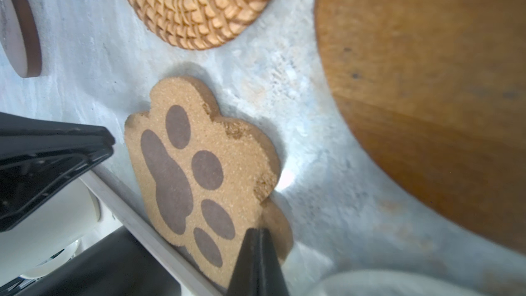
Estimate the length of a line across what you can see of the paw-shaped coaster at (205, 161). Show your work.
True size ≈ 11.3 cm
Edge pixels: (134, 114), (287, 252)
Apparent size = sqrt((287 - 134)^2 + (252 - 114)^2) = 206 px
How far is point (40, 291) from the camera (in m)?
0.128
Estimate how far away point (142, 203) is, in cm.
17.5
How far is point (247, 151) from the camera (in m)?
0.088
